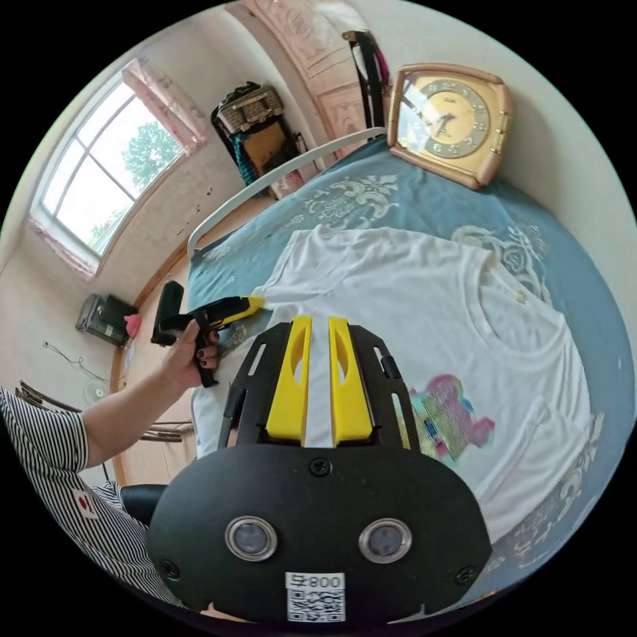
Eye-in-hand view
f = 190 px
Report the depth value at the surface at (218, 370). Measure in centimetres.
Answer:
Roughly 36.5 cm.
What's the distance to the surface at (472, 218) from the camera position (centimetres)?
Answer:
Roughly 30.5 cm.
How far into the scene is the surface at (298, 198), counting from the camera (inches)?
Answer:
Roughly 22.2 in.
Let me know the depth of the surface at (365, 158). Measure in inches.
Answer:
Roughly 21.4 in.
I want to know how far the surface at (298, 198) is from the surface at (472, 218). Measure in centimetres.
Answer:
Roughly 54.6 cm.
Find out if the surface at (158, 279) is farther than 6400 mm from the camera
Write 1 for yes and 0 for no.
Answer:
0
